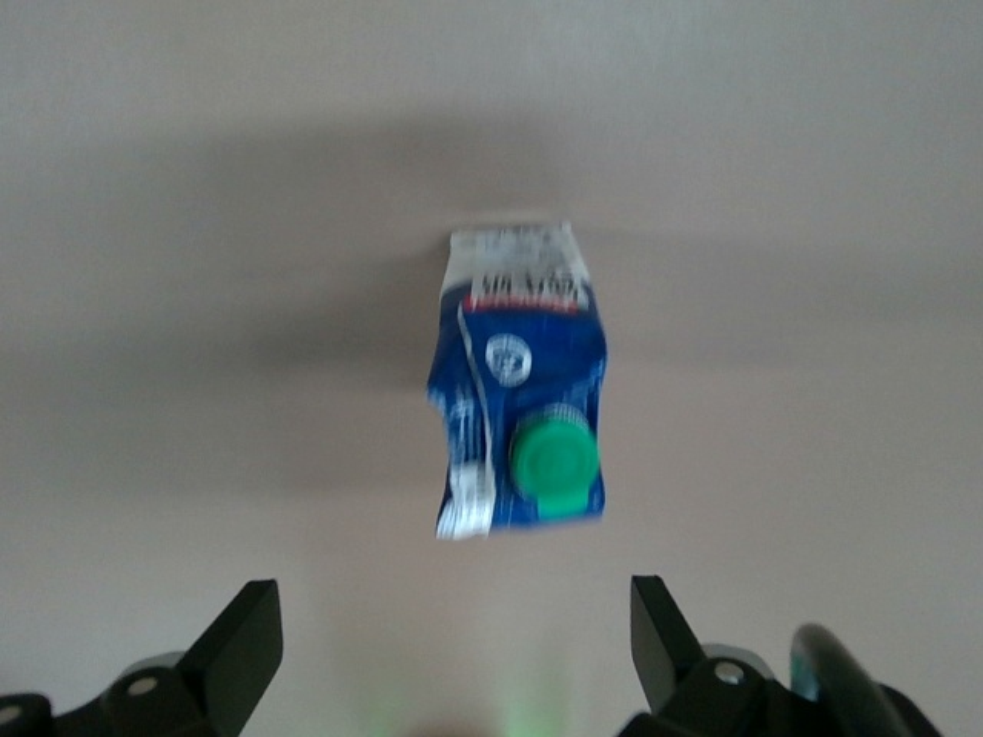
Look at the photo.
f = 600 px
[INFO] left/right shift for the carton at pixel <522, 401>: right: 21 millimeters
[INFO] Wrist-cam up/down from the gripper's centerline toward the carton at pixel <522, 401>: up
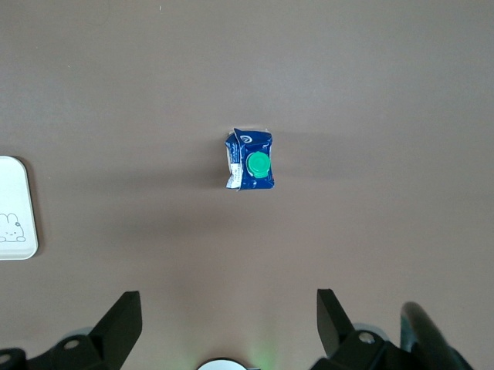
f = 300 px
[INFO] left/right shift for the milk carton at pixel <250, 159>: right: 15 millimeters
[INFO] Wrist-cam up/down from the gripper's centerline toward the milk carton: up
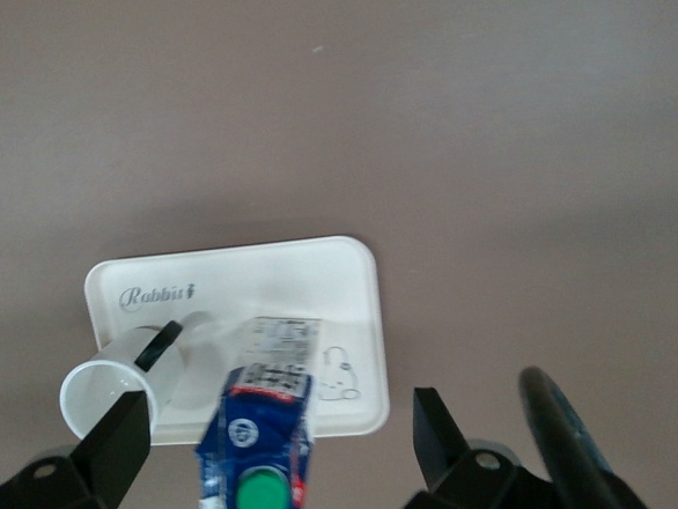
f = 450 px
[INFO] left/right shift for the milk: left: 19 millimeters
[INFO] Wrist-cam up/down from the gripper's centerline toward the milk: down
